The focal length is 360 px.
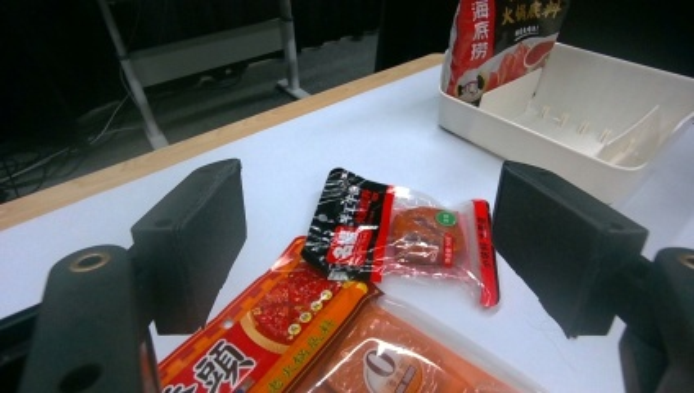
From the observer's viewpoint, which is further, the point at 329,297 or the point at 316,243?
the point at 316,243

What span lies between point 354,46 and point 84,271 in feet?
8.98

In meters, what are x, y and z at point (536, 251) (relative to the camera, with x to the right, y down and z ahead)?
(0.047, 0.013, 0.088)

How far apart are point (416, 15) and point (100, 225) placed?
1.42 meters

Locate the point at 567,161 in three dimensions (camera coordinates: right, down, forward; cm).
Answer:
(20.9, -3.4, 33.5)

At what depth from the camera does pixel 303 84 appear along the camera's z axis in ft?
6.80

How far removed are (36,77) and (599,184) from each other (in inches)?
63.07

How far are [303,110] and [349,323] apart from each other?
0.36 meters

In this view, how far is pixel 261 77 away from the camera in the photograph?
217.2 cm

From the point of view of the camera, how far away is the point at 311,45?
246.0cm

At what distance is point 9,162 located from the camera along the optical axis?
1513 mm

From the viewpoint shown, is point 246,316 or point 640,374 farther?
point 246,316

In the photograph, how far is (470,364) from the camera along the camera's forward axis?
0.23 metres

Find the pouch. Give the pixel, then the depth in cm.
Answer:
(498, 40), 38.5 cm

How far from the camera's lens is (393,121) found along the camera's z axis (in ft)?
1.55

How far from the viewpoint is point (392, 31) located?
148.8cm

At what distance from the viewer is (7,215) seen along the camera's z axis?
14.01 inches

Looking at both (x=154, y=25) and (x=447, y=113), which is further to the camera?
(x=154, y=25)
